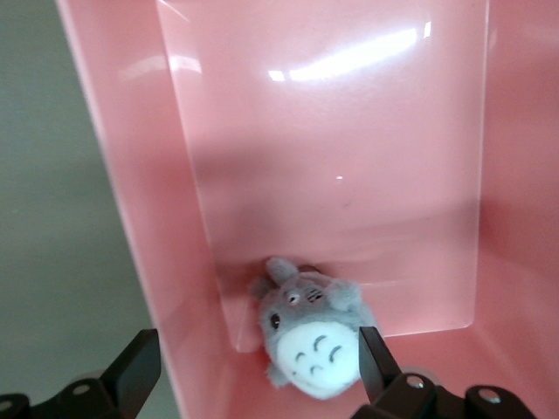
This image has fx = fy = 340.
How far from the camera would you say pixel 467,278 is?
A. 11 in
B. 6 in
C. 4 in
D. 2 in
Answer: A
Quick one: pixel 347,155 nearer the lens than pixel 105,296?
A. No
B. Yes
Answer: B
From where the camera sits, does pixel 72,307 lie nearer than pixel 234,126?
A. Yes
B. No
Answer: B
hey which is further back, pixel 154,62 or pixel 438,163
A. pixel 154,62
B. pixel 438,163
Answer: B
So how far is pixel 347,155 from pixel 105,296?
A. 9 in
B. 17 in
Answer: A
